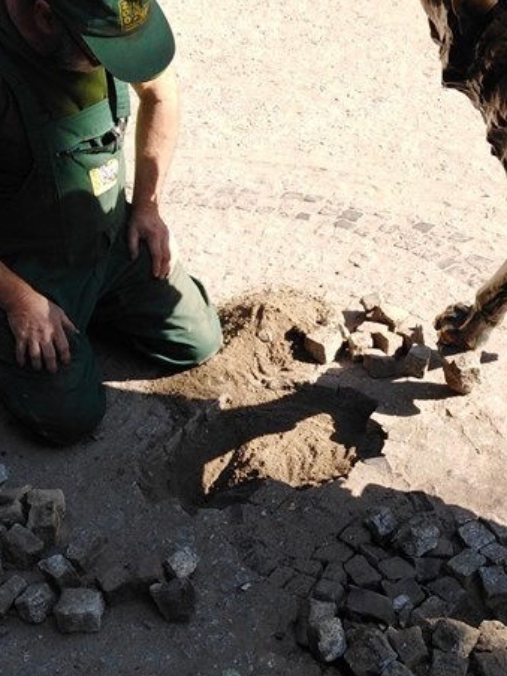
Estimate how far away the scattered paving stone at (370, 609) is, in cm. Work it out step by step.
Edge pixels: (343, 605), (395, 613)
True span: about 15.8 cm
Apparent span = sqrt((395 - 343)^2 + (613 - 605)^2) = 53 px
Focal length: about 1040 px
Distance = focal length * true span / apparent span = 1040 * 15.8 / 53 = 310.0 cm
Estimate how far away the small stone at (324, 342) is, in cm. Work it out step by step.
Edge pixels: (303, 341), (345, 341)
True span: about 16.6 cm
Apparent span = 345 - 303 = 42 px
Distance = focal length * true span / apparent span = 1040 * 16.6 / 42 = 411.0 cm
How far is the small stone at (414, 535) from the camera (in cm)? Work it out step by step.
Edge pixels: (393, 537), (441, 537)
True span: about 15.1 cm
Apparent span = 441 - 393 = 48 px
Distance = focal length * true span / apparent span = 1040 * 15.1 / 48 = 327.2 cm
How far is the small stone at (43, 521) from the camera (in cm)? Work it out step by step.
Edge pixels: (47, 488), (47, 546)
True span: about 18.4 cm
Apparent span = 546 - 488 = 58 px
Distance = focal length * true span / apparent span = 1040 * 18.4 / 58 = 329.9 cm
